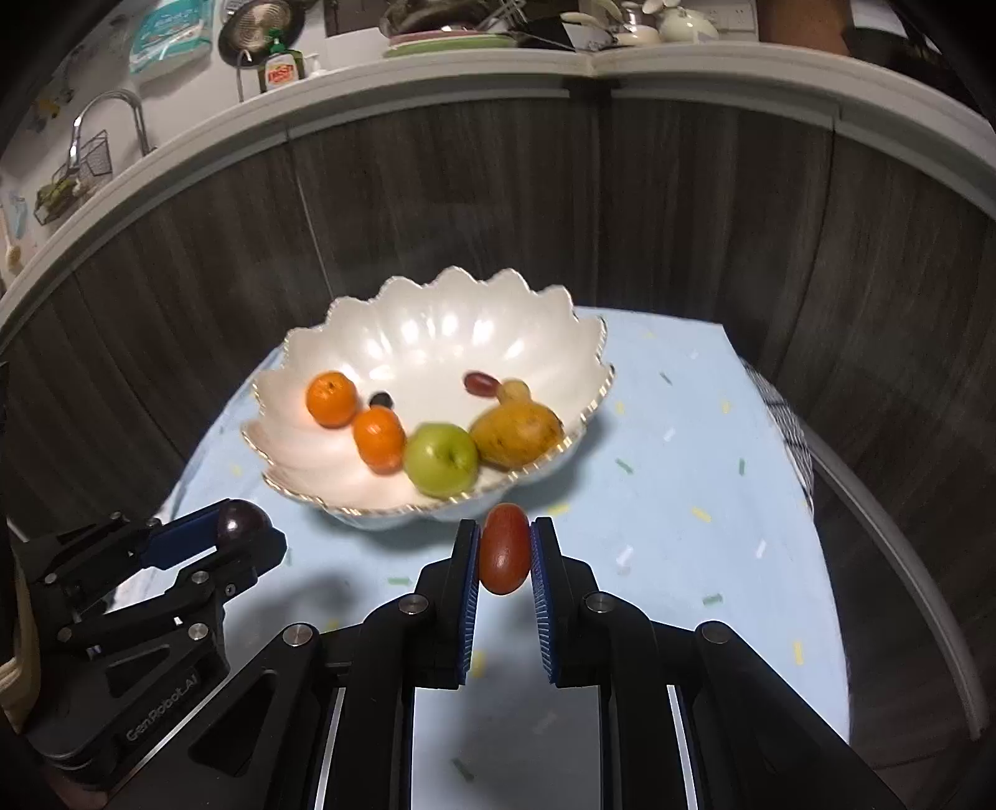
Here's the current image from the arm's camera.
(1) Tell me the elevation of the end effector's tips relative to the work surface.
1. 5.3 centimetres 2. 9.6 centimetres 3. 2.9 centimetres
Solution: 2.
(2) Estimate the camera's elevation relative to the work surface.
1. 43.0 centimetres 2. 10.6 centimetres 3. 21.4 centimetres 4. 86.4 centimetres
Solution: 3.
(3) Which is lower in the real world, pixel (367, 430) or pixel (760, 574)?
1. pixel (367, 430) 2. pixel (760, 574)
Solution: 2.
